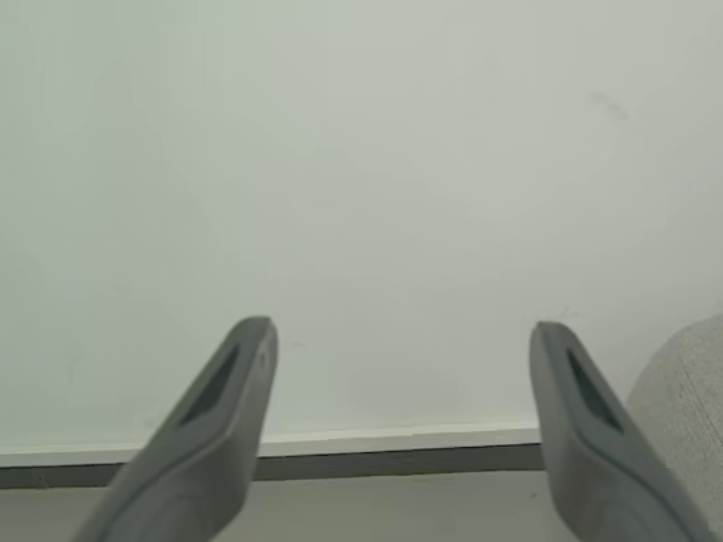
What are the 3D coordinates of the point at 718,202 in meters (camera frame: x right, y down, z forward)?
(0.347, -0.067, 0.606)

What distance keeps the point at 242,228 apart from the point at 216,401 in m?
0.619

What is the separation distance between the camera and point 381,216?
66.7 centimetres

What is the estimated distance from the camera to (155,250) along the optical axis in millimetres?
724

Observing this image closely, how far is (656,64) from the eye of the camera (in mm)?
564

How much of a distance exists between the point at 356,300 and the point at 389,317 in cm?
4.2

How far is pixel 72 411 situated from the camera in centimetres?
84.1

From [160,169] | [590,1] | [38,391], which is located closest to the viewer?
[590,1]

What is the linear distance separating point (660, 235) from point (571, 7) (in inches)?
9.39

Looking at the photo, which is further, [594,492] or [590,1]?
[590,1]

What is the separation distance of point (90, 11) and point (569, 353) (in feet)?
2.140

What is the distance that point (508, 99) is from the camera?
0.599 m

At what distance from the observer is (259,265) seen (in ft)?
2.336

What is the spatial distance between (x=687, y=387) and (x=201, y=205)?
50.3 centimetres

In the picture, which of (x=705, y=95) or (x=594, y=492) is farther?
(x=705, y=95)

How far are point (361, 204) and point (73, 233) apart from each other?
0.324 m

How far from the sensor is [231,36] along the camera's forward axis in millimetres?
614

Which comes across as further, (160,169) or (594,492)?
(160,169)

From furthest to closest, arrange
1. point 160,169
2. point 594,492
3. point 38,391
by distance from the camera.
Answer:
1. point 38,391
2. point 160,169
3. point 594,492

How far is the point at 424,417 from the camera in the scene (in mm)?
768

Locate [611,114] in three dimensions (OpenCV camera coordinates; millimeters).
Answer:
(231, -146, 589)

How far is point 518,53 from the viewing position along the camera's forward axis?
58.1 cm

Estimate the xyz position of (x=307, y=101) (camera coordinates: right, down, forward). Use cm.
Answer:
(-5.3, -16.2, 62.9)
